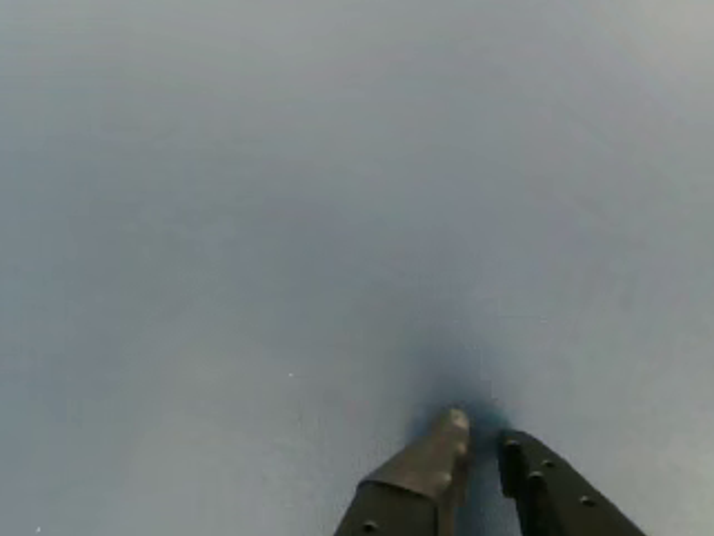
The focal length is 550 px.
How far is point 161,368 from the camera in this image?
12.6 cm

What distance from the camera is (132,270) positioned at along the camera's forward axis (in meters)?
0.124

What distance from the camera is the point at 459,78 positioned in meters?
0.113

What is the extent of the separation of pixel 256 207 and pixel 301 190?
0.034ft

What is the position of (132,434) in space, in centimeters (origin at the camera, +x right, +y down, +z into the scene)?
(-4.9, 3.7, 12.8)

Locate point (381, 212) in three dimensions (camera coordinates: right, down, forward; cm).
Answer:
(0.5, -1.2, 11.7)

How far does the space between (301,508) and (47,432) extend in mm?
59

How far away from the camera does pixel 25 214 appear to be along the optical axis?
125 millimetres

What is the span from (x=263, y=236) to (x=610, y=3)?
90 millimetres

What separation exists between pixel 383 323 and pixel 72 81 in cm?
8.7

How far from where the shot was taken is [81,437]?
0.425 feet

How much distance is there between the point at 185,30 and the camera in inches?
4.68

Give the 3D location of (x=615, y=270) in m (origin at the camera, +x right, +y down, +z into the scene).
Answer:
(0.055, 0.000, 0.114)

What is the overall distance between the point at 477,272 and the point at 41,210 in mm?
97

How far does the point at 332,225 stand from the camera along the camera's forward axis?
4.65 inches

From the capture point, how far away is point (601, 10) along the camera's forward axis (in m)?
0.110

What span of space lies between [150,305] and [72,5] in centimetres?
6.9

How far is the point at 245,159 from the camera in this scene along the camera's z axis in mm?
119
